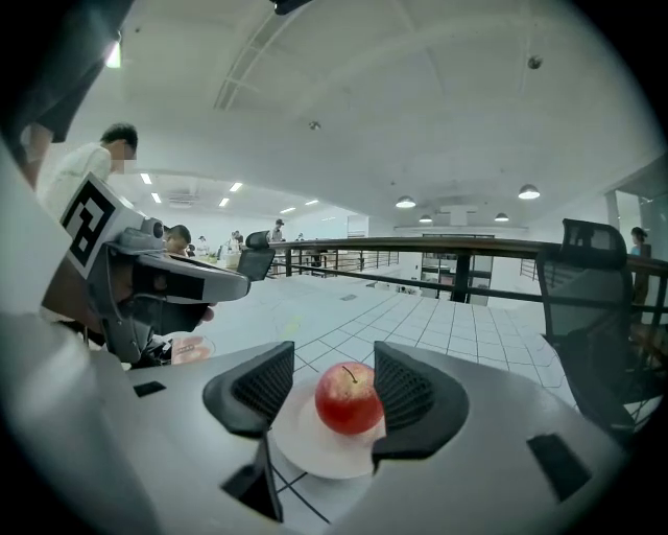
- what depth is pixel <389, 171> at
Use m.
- 3.96 meters.
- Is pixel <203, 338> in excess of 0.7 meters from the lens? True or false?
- False.
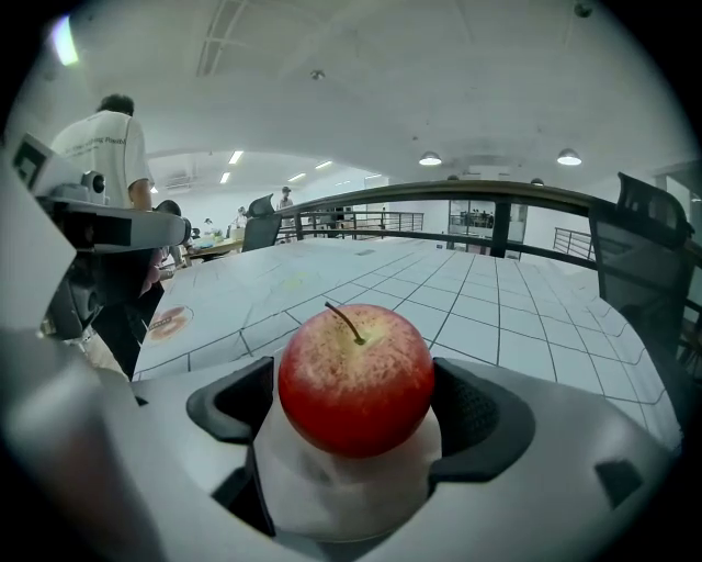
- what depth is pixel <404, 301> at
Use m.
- 0.24 meters.
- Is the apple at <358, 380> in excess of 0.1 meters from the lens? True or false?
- False.
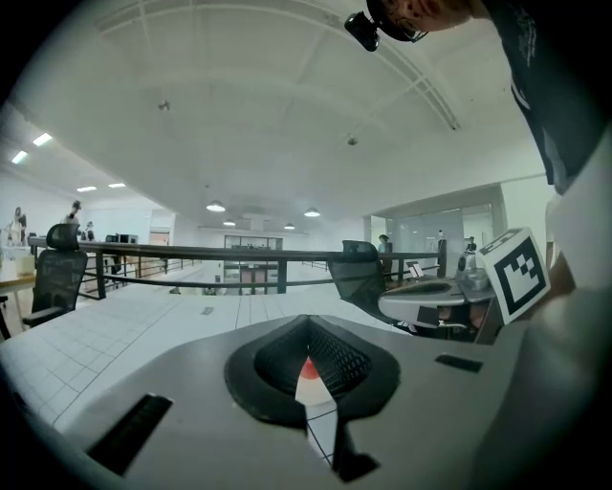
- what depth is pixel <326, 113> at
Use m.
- 2.20 meters.
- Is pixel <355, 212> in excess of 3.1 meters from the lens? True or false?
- True.
